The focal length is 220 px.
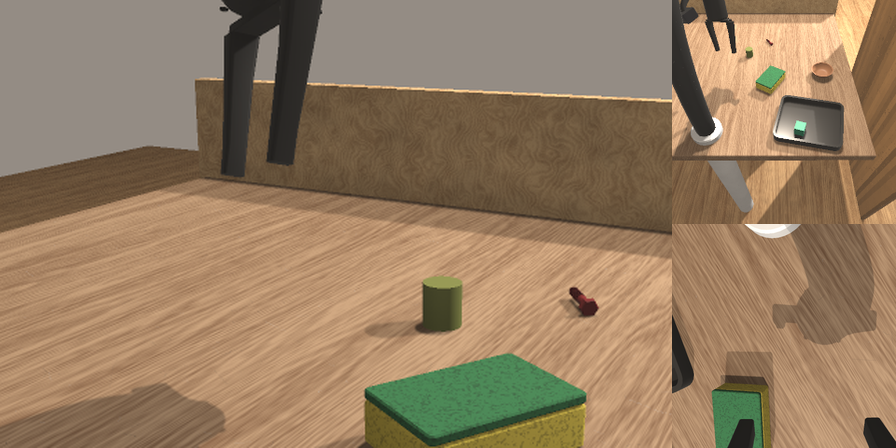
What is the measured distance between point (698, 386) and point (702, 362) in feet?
0.121

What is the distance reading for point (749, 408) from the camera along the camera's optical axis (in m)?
0.268

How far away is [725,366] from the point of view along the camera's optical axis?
12.10 inches

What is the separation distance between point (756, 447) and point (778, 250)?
240 mm

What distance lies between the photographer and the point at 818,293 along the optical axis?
0.858 feet

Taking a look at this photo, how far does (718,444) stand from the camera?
0.287 m

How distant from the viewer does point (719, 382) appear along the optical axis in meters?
0.313

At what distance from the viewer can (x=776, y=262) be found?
0.889 feet

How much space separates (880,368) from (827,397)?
2.80 inches

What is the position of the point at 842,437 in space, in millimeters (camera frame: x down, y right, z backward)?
(124, 71, -273)

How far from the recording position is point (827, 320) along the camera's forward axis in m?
0.262

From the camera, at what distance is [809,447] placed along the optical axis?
0.287 m

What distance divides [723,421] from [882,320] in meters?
0.224

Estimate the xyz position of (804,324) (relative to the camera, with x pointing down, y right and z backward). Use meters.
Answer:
(-0.014, 0.025, -0.270)

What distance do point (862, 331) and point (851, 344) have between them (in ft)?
0.060

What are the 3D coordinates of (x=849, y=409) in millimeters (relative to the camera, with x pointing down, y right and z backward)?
(88, 79, -266)

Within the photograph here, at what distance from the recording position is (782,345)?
281mm
